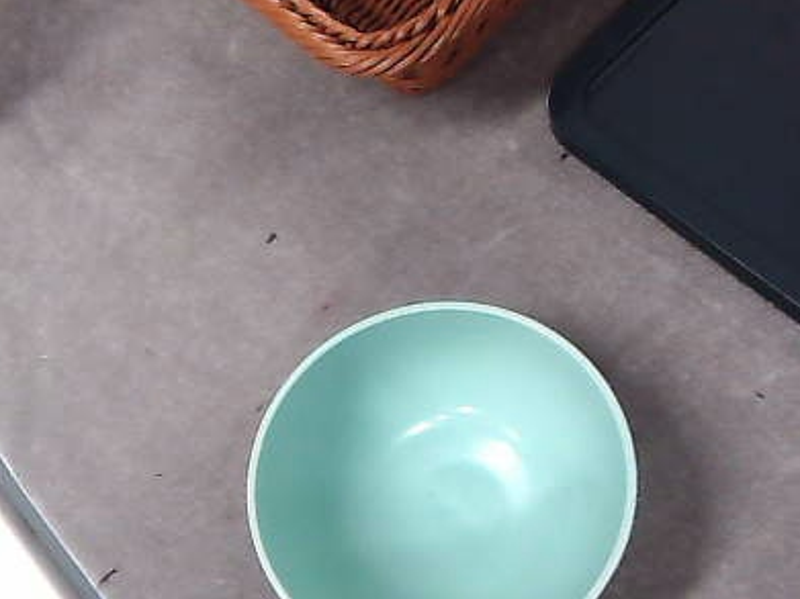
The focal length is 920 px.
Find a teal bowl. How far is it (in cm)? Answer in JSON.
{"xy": [445, 477], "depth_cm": 33.1}
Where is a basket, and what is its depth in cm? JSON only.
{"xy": [420, 27], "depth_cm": 32.3}
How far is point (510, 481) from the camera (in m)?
0.322
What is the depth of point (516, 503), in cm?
31.9
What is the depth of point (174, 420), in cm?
38.3
